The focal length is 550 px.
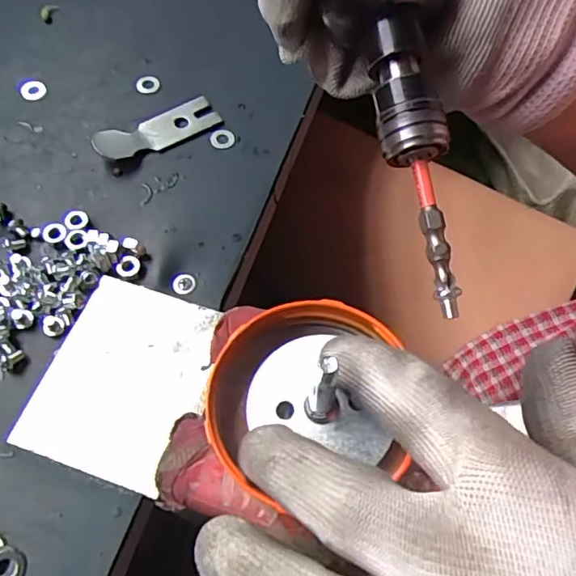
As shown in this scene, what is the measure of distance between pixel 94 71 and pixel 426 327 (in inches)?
10.36

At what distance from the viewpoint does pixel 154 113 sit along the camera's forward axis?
27.8 centimetres

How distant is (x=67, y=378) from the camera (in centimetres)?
21.1

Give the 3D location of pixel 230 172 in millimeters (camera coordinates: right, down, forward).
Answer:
(-28, -56, 266)

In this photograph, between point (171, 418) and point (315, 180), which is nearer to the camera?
point (171, 418)

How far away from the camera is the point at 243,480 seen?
15.0 cm

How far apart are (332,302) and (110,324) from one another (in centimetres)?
10.0

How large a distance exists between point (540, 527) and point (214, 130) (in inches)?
8.83

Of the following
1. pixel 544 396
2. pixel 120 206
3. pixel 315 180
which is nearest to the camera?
pixel 544 396

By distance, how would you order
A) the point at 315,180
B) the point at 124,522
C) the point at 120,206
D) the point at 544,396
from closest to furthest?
1. the point at 544,396
2. the point at 124,522
3. the point at 120,206
4. the point at 315,180

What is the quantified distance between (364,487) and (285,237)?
26.7 cm

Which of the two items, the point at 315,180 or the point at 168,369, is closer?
the point at 168,369

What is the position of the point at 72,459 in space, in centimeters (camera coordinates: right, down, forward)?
(-7.7, 6.1, 19.6)

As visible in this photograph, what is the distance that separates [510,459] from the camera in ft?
0.404

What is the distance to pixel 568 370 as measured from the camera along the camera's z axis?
0.147m

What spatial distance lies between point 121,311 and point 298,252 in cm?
17.7

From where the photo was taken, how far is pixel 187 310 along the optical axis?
0.224m

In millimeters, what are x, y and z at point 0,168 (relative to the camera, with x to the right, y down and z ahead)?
(-137, -57, 260)

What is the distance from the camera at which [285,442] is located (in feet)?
0.472

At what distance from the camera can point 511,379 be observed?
328 mm

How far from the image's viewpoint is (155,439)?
0.654 ft

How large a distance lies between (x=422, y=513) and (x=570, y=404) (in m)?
0.056

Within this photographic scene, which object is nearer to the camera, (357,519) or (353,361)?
(357,519)
